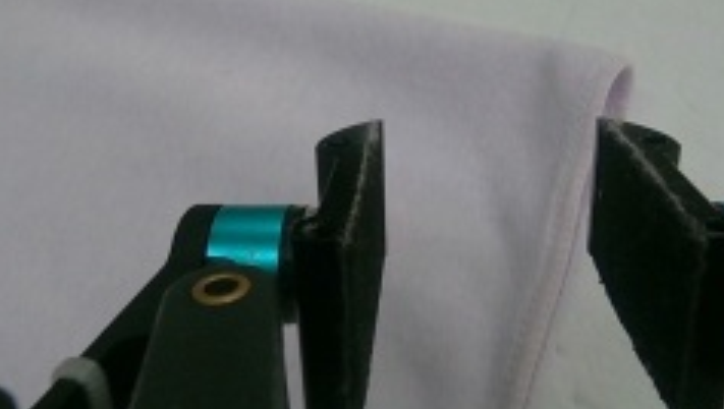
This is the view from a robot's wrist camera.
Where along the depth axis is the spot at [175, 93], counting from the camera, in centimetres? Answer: 22.7 cm
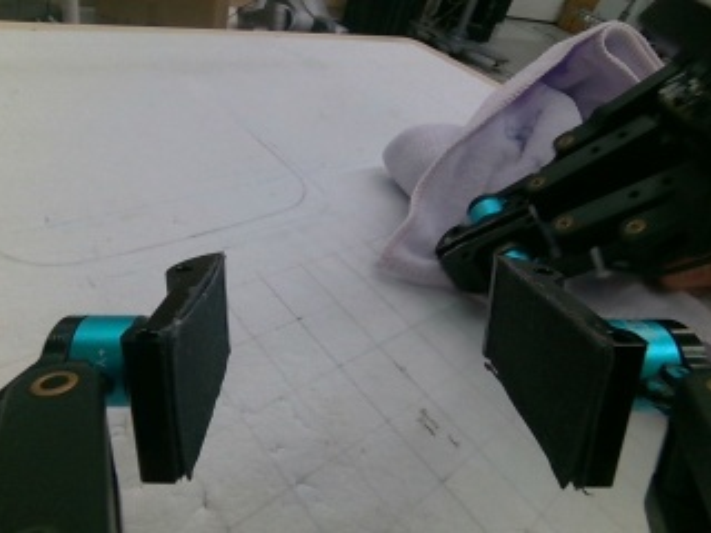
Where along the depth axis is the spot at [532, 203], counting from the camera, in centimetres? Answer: 19.6 cm
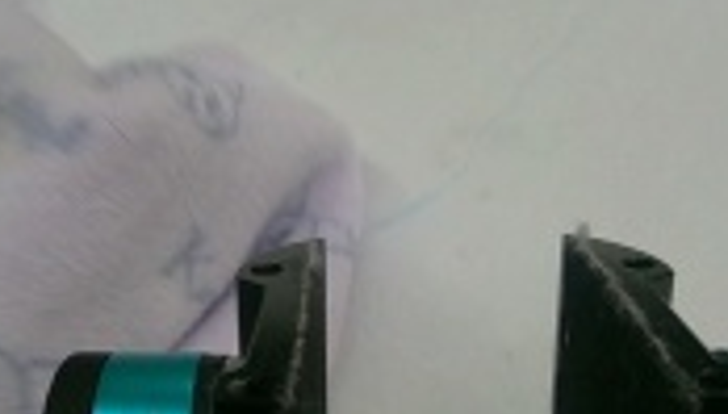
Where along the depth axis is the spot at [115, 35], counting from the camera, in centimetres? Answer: 23.7 cm
